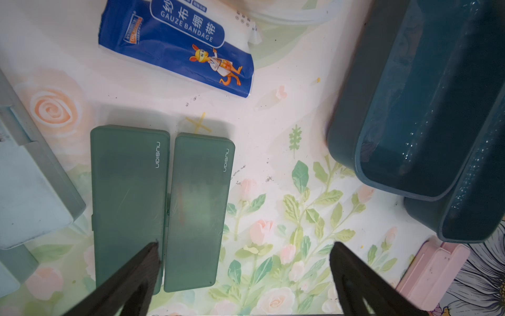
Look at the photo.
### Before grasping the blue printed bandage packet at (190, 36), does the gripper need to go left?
yep

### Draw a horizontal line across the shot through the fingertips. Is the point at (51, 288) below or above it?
below

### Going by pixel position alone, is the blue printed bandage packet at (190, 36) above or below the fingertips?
above

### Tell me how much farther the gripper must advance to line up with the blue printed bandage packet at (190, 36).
5.1 in

